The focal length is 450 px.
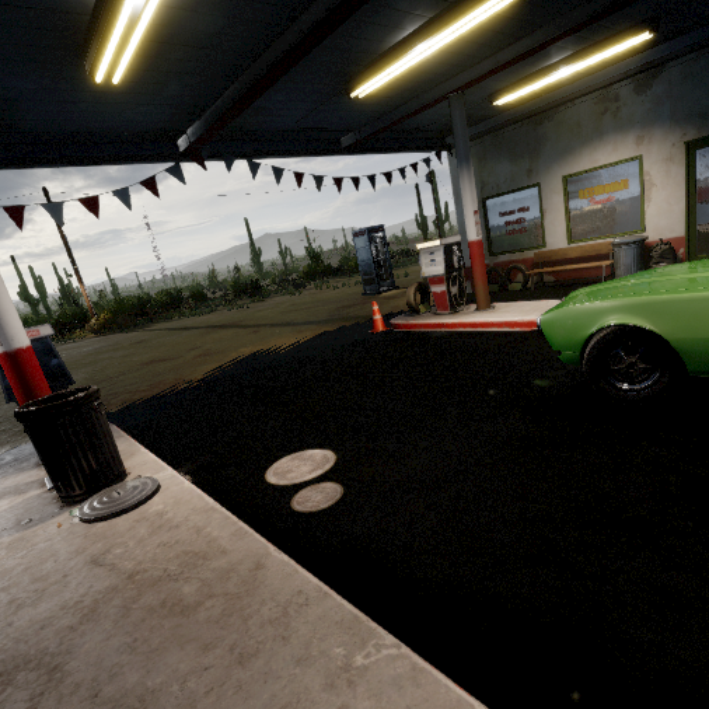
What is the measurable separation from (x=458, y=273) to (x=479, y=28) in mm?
4119

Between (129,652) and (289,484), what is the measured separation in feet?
6.16

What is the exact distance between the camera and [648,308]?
3574 millimetres

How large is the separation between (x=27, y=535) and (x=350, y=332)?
8166mm

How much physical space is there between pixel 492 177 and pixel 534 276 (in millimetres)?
2867

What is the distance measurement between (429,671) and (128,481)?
340cm

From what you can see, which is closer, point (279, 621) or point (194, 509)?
point (279, 621)

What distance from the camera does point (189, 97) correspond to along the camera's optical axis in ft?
21.9

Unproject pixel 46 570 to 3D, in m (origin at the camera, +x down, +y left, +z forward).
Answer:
(1.45, 2.04, 3.00)

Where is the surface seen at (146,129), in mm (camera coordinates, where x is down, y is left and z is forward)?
(-3537, 3278, 7568)

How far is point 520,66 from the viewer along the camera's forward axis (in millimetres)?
8161

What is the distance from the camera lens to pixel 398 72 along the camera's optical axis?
670cm

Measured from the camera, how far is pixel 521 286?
38.7 ft

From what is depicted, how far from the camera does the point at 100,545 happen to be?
3.17m

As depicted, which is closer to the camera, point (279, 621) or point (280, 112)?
point (279, 621)

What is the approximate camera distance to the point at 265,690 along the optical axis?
1.72 meters

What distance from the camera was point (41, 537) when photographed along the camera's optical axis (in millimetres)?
3507

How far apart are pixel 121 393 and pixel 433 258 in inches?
278

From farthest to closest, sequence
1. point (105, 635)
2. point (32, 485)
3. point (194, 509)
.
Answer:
1. point (32, 485)
2. point (194, 509)
3. point (105, 635)

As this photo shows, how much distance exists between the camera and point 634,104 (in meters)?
9.24

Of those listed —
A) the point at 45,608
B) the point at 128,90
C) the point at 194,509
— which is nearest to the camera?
the point at 45,608

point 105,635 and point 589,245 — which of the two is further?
point 589,245

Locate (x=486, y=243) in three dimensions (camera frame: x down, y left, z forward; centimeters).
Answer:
(-312, -379, 1280)
